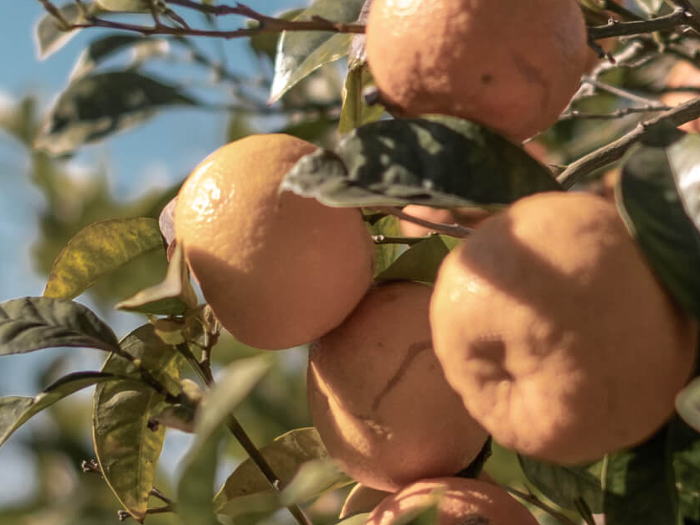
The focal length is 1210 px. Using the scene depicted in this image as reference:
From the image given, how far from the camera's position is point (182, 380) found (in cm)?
59

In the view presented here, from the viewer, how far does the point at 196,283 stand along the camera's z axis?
1.88 ft

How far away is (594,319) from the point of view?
16.6 inches

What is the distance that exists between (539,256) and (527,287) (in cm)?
1

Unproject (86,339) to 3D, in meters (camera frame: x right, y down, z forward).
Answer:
(-0.11, 0.03, 0.53)

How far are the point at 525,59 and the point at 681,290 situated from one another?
5.0 inches

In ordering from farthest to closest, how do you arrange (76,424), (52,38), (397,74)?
1. (76,424)
2. (52,38)
3. (397,74)

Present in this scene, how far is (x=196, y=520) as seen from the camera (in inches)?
15.8

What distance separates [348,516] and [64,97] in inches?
17.9

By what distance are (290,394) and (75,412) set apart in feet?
0.87

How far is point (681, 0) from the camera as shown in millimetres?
589

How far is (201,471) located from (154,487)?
0.78ft

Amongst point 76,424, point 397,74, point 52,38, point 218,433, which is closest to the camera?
point 218,433

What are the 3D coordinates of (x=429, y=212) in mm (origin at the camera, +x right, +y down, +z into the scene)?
(41, -26, 624)

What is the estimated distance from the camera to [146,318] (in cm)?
58

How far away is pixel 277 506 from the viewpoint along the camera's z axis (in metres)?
0.41

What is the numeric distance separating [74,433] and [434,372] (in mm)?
969

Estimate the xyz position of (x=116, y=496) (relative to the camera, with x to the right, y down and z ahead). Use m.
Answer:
(-0.11, 0.11, 0.59)

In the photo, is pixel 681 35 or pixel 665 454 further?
pixel 681 35

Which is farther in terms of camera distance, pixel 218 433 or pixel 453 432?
pixel 453 432

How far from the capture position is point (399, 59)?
507 millimetres

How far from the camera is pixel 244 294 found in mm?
531

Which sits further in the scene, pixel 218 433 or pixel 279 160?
pixel 279 160
